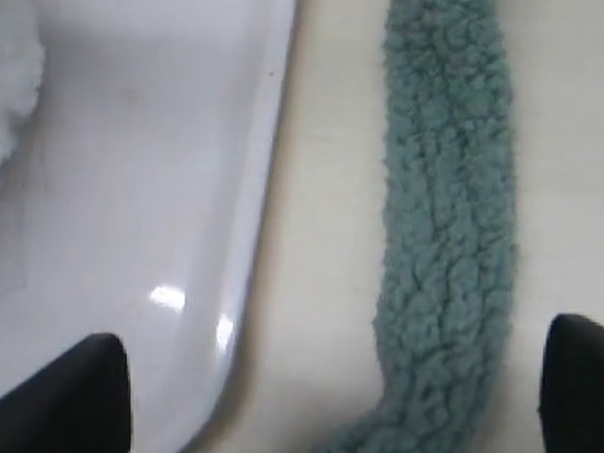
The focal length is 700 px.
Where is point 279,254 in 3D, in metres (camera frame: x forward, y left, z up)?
(0.194, 0.006, -0.008)

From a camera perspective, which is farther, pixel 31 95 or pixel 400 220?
pixel 31 95

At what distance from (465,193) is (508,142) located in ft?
0.057

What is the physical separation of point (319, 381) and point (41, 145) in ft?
0.382

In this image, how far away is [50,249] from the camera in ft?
0.701

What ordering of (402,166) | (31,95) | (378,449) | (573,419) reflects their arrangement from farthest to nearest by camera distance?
(31,95) > (402,166) > (378,449) > (573,419)

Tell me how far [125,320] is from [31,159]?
0.208 ft

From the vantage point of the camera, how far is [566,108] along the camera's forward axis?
183 millimetres

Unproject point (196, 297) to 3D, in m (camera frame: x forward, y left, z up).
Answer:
(0.197, 0.029, -0.020)

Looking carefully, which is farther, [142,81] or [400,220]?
[142,81]

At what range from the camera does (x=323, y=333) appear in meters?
0.186

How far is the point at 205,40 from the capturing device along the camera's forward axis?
0.216m

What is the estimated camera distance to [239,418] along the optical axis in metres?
0.186

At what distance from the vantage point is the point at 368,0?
0.206 meters

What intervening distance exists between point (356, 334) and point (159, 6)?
0.123 metres

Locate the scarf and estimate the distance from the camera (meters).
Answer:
(451, 183), 0.174 meters

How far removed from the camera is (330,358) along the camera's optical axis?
0.184m

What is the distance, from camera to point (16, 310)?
212mm
